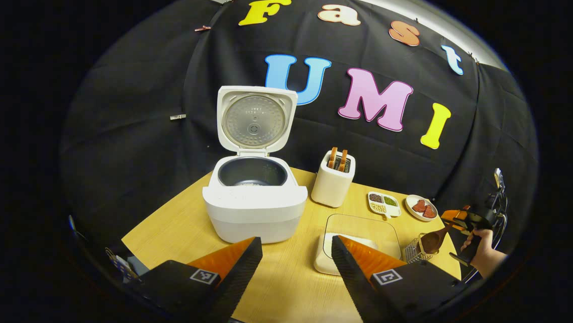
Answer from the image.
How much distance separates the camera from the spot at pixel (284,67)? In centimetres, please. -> 66.7
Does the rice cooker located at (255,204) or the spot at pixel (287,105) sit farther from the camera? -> spot at pixel (287,105)
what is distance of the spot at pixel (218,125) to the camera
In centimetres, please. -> 46.4
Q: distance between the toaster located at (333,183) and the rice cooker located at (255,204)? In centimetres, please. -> 31.3
